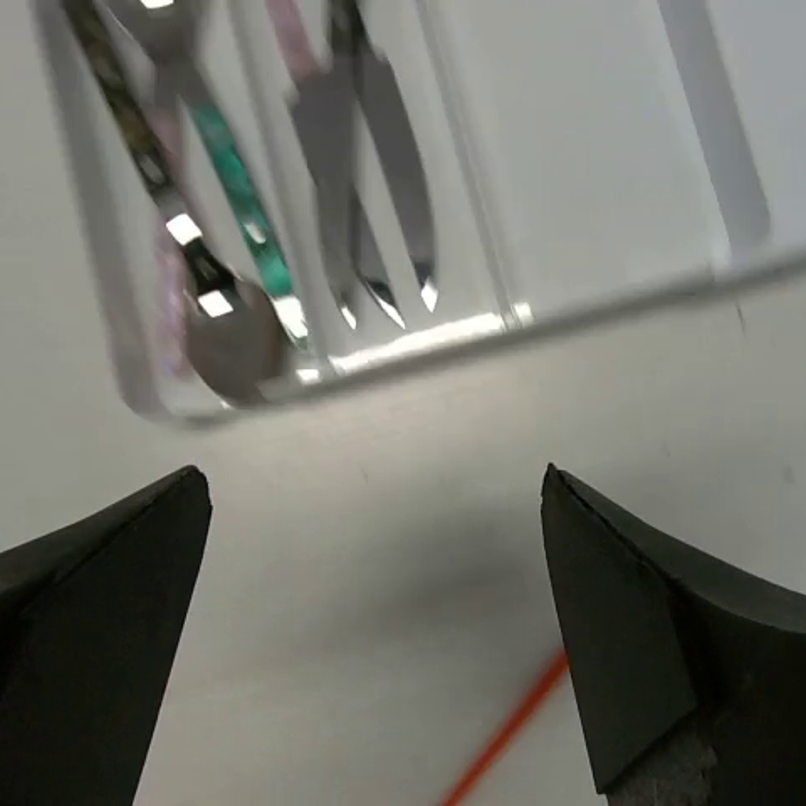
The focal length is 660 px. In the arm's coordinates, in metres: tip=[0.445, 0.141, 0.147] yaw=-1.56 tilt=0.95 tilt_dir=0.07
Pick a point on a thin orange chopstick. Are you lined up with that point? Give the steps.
Thin orange chopstick: at (538, 696)
Spot straight below the gripper: (415, 470)
Offset right in the image: about 0.053 m
Offset up in the image: about -0.096 m
Image right, in the arm's axes = (cos(yaw), sin(yaw)) = (cos(-1.56), sin(-1.56)) = (0.011, -1.000)
Image up, in the arm's axes = (-sin(yaw), cos(yaw)) = (1.000, 0.011)
Move = offset right * image right + offset up * image up = 0.053 * (0.011, -1.000) + (-0.096) * (1.000, 0.011) = (-0.095, -0.054) m
Target = tip + move = (0.445, 0.141) + (-0.095, -0.054) = (0.350, 0.087) m
Length of the move = sqrt((-0.095)^2 + (-0.054)^2) = 0.109 m
Lined up (within 0.02 m)? 0.109 >= 0.02, so no
